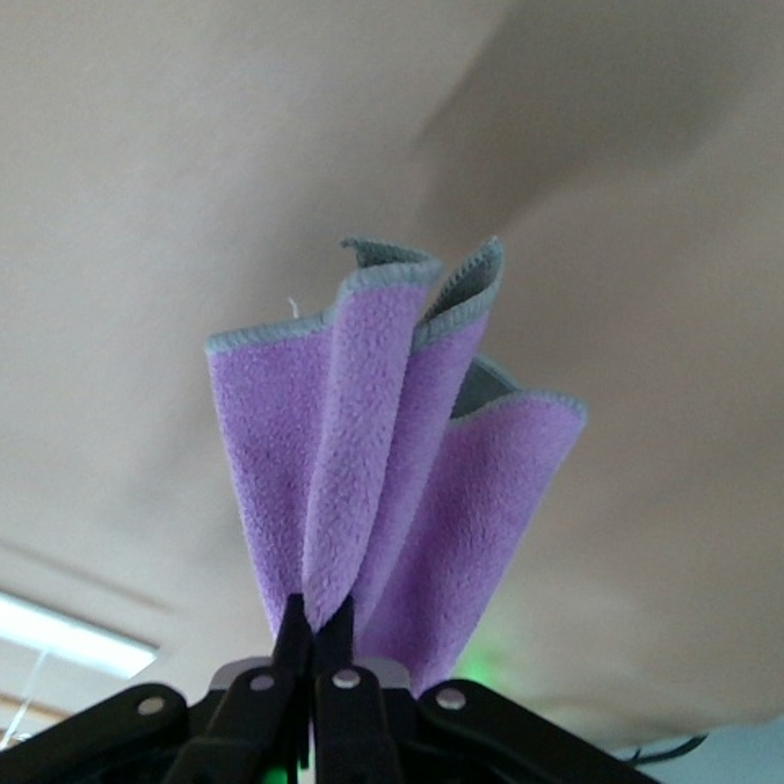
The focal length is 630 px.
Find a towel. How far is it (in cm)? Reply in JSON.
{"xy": [394, 464], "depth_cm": 15.0}
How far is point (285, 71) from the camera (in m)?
0.284
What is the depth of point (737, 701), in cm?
71.6
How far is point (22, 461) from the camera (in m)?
0.529
